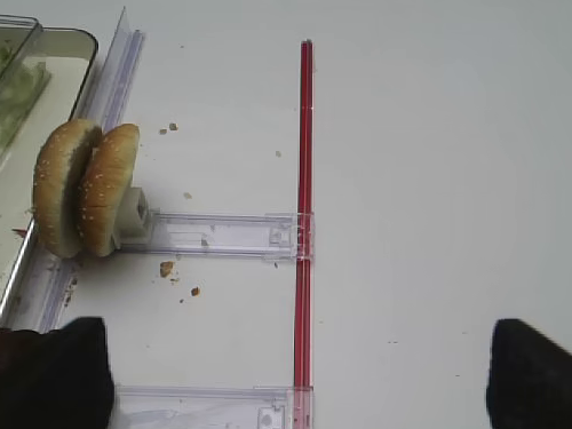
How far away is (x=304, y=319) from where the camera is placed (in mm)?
370

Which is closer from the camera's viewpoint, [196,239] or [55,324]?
[55,324]

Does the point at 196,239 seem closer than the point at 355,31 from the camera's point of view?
Yes

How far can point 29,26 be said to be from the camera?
47.2 centimetres

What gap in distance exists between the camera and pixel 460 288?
38.5 centimetres

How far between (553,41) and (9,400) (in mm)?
593

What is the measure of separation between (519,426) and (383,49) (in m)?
0.484

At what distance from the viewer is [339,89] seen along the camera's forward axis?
0.505m

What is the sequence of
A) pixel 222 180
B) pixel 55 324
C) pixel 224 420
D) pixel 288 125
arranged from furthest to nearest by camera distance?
1. pixel 288 125
2. pixel 222 180
3. pixel 55 324
4. pixel 224 420

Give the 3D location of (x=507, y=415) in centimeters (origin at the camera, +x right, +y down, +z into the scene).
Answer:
(4.3, 3.9, 10.9)

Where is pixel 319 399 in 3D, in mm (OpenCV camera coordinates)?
(20, 112, 339)

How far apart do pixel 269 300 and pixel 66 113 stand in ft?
0.806

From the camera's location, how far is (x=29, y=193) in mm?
427

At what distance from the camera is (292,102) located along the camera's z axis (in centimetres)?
49.5

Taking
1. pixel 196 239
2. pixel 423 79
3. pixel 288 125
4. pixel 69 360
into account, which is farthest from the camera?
pixel 423 79

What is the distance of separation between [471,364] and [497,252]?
9.1 centimetres

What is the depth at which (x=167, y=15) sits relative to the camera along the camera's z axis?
0.567 m

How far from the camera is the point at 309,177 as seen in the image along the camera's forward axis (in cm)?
44.3

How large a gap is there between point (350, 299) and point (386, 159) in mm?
133

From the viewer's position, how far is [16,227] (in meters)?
0.409

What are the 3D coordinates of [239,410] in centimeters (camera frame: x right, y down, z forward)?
(-2.7, 11.6, 33.5)

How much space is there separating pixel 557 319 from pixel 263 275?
200mm
